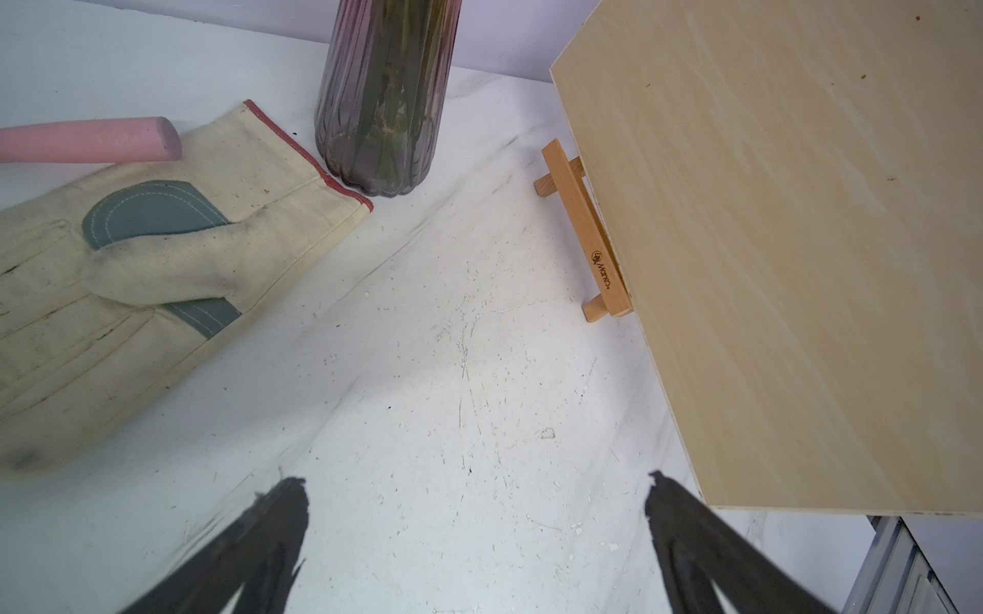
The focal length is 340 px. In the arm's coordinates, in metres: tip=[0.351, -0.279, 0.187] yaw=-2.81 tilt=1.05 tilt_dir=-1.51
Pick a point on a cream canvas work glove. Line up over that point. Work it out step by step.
Cream canvas work glove: pixel (132, 299)
Where the gripper would land: (380, 507)
Offset right in the picture ~ -0.158 m
Offset up in the picture ~ 0.099 m
Picture right, in the arm's axes = (cos(yaw), sin(yaw)) = (cos(-2.81), sin(-2.81)) = (-0.946, -0.326)
Picture up, in the arm's axes = (-sin(yaw), cos(yaw)) = (0.326, -0.946)
Move = offset right * picture right + offset up * picture up = -0.158 * (-0.946, -0.326) + 0.099 * (0.326, -0.946) = (0.182, -0.042) m
New position = tip + move = (0.351, -0.279) + (0.182, -0.042) = (0.533, -0.321) m
Distance to move = sqrt(0.182**2 + (-0.042)**2) = 0.187 m
Lined up before moving (within 0.02 m)? 0.187 >= 0.02, so no
